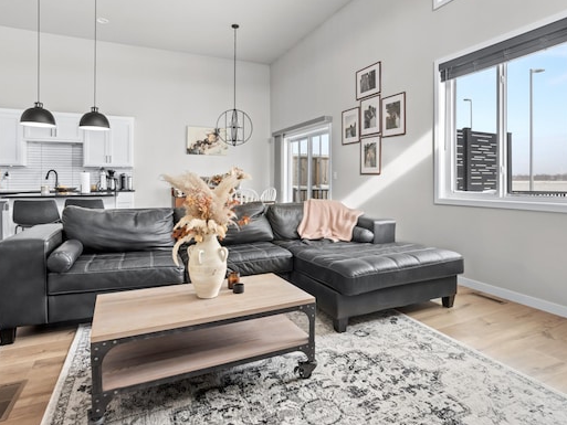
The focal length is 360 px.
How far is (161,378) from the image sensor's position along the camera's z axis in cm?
158

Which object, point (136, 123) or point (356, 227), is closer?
point (356, 227)

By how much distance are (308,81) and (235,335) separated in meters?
5.31

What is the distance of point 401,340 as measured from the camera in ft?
7.83

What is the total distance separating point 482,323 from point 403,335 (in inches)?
27.0

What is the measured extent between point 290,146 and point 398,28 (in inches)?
135

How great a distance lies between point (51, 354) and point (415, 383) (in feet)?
6.89

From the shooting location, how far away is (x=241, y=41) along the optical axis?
6.50m

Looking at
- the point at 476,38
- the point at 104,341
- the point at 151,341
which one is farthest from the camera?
the point at 476,38

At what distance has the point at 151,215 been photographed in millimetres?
3281

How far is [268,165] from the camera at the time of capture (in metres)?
7.80

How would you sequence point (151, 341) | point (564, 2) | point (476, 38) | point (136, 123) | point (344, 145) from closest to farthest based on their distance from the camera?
point (151, 341), point (564, 2), point (476, 38), point (344, 145), point (136, 123)

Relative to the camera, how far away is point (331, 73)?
5.65 meters

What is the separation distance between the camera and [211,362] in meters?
1.69

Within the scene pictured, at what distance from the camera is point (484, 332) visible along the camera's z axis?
2532 mm

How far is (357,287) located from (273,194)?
466cm

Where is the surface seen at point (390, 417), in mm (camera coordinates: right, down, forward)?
(474, 910, 1619)

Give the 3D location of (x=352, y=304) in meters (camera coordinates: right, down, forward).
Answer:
(0.48, 0.64, 2.54)

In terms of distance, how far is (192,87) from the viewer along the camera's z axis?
23.4 feet

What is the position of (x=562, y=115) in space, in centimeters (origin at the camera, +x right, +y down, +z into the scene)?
(230, -81, 298)

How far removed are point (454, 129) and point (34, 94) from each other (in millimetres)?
6517

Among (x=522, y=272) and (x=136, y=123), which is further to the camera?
(x=136, y=123)

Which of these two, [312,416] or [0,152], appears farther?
[0,152]
